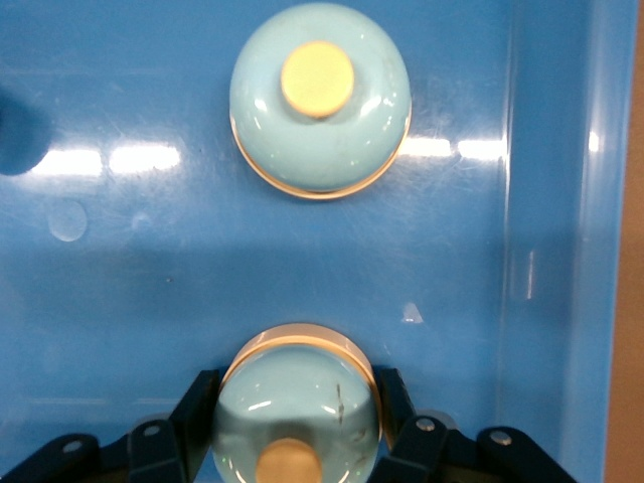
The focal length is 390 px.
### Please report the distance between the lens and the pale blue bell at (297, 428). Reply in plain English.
The depth is 119 millimeters.

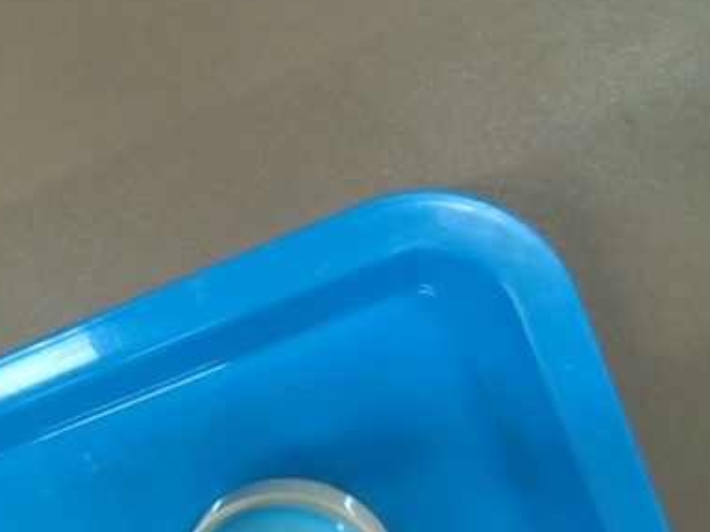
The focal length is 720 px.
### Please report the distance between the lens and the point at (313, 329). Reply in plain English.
The depth is 193 millimeters.

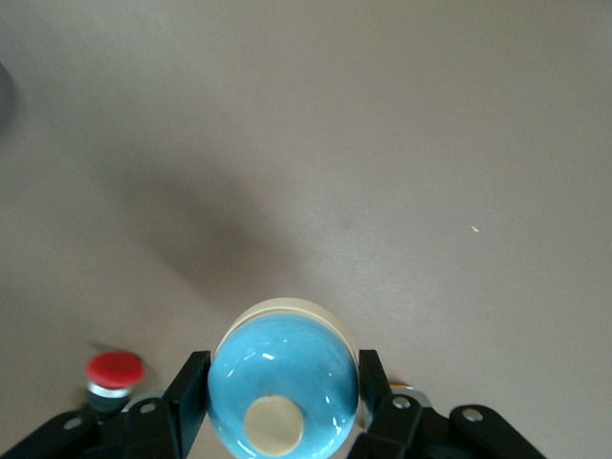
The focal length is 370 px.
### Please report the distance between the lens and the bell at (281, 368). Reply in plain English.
The depth is 126 millimeters.

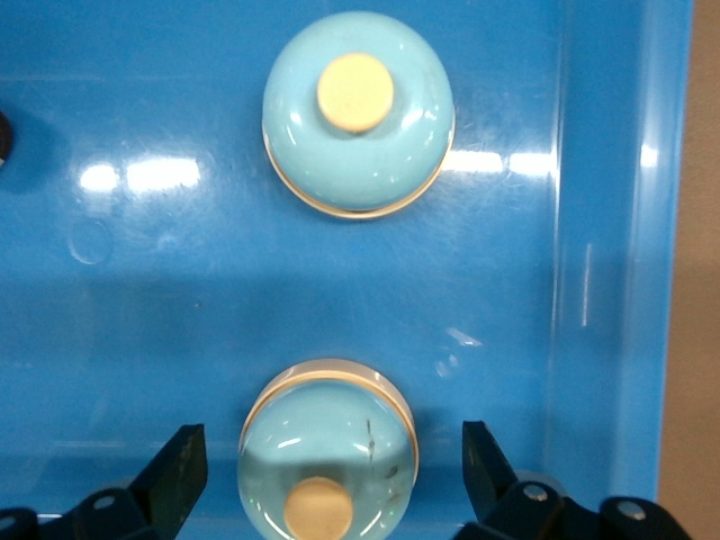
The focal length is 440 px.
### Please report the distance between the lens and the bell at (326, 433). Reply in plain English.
The depth is 129 millimeters.

